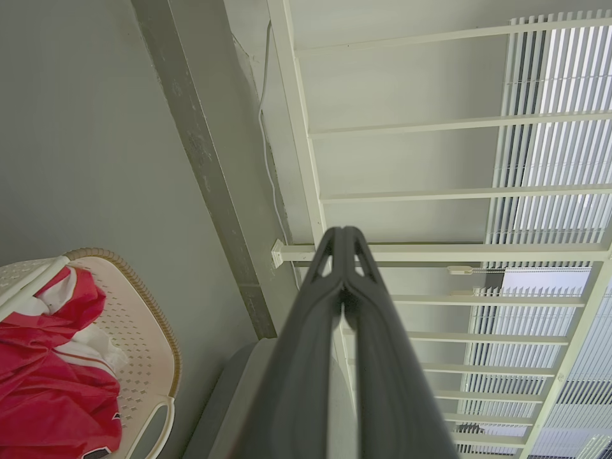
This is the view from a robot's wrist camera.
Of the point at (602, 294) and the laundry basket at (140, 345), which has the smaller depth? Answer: the laundry basket at (140, 345)
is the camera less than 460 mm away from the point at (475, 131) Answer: no
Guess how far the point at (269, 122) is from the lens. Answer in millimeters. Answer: 1046 mm
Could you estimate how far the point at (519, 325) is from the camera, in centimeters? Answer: 104.2 cm
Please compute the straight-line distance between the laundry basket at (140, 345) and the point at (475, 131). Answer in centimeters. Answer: 98.0 cm
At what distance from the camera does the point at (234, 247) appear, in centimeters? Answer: 88.4 cm
